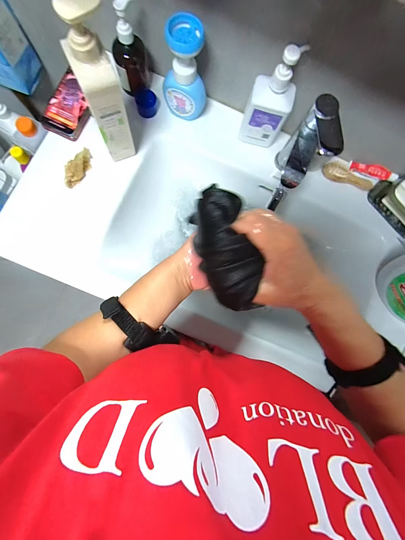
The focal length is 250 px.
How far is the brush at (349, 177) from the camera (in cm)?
57.6
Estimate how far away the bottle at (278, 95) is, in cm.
46.9
